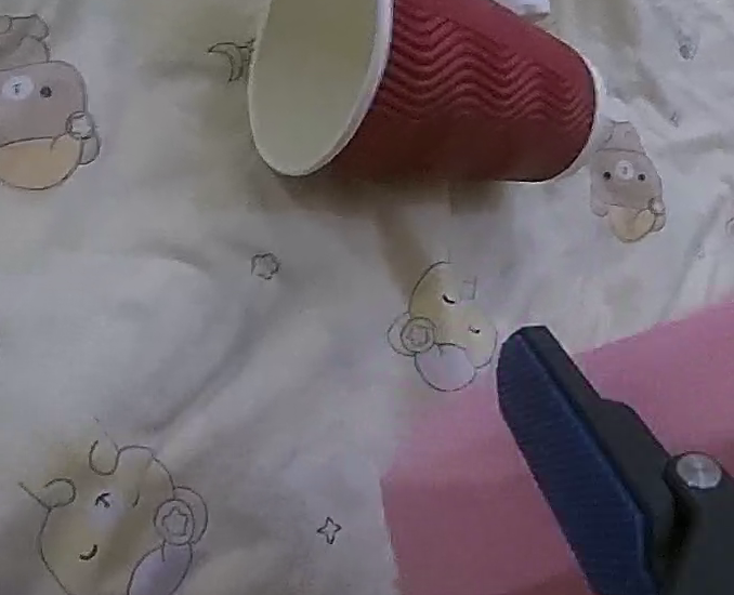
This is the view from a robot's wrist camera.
> depth check: pixel (7,386) vs pixel (57,7), which is farther
Answer in a sentence.
I think pixel (57,7).
> Depth estimate for pixel (272,556), please. Use cm. Answer in a sentence.
It's roughly 21.1cm from the lens.
> Let me check the distance from pixel (136,216) to pixel (225,117). Use cm. Tell me briefly.
Best guess: 5.2cm.
> the depth at pixel (225,117) in cm? Tell me briefly.
Maybe 23.0cm.
> How far off is pixel (136,216) from whoever took this picture in cm? Answer in a sentence.
Pixel (136,216) sits about 20.5cm away.
> How far does pixel (481,154) lie from the point of view of this shot in cm? Tell me briefly.
About 23.0cm from the camera.
> depth from camera for pixel (200,94)
Use cm. Tell me briefly.
Roughly 22.7cm.
